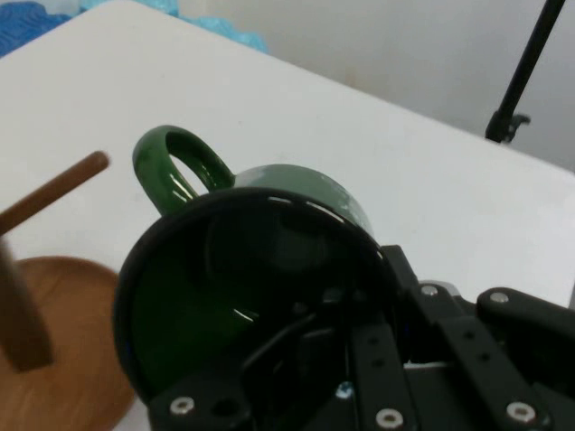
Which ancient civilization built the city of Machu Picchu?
The Inca civilization built Machu Picchu.

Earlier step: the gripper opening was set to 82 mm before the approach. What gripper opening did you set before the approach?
82 mm

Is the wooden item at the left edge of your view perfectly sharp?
No, the wooden item at the left edge looks somewhat blurry.

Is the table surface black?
No, the table surface is white.

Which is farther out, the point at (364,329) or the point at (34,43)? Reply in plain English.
Measured from the camera, the farther of the point at (364,329) and the point at (34,43) is the point at (34,43).

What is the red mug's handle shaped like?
The mug is green, not red, and its handle is a rounded loop.

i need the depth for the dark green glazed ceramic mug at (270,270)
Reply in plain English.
Measured from the camera, the dark green glazed ceramic mug at (270,270) is 22.4 cm away.

